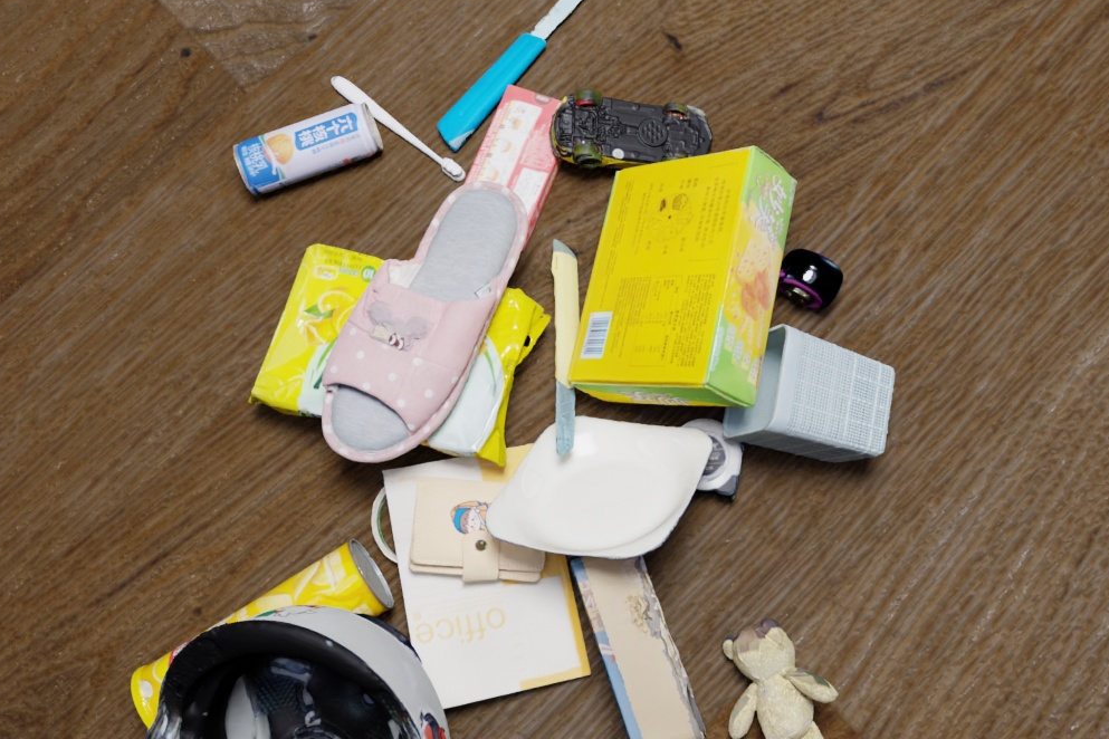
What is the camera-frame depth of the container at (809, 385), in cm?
85.7
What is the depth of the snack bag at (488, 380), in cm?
92.5
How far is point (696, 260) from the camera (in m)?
0.84
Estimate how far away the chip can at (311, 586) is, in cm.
86.9
